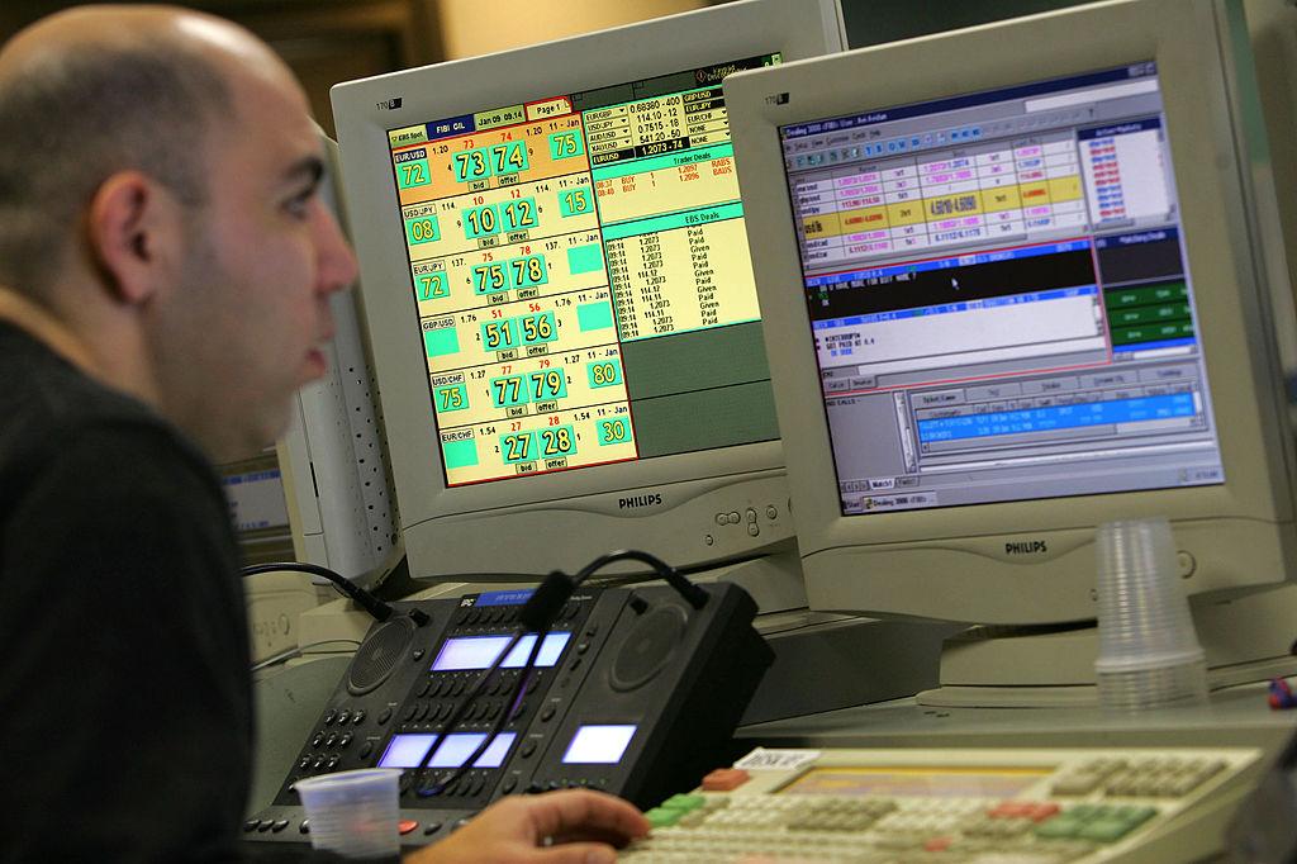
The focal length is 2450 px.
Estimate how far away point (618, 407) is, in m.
2.035
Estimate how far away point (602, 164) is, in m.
2.019
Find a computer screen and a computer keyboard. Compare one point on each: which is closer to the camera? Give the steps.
Computer screen: pixel (1003, 294), depth ≈ 176.1 cm
Computer keyboard: pixel (954, 806), depth ≈ 149.3 cm
Depths: 149.3 < 176.1
Closer to the camera: computer keyboard
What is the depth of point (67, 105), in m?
1.385
